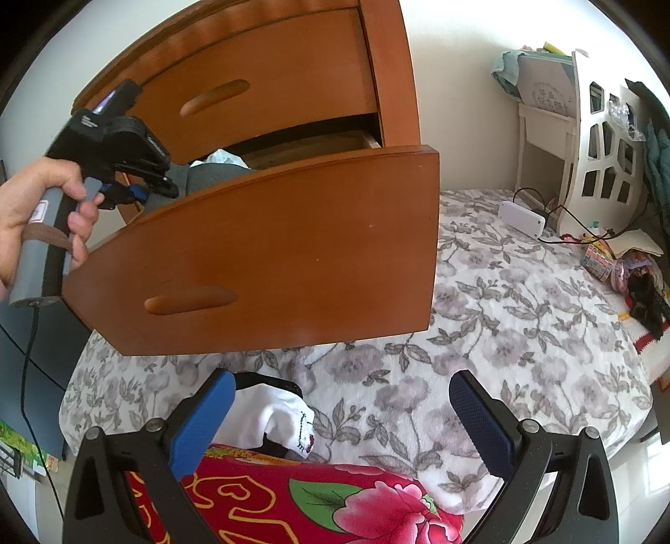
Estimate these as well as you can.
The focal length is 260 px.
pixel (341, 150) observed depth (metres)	0.37
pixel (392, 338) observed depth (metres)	0.35
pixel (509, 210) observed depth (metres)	0.47
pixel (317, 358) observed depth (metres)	0.35
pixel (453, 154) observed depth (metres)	0.59
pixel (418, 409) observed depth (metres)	0.27
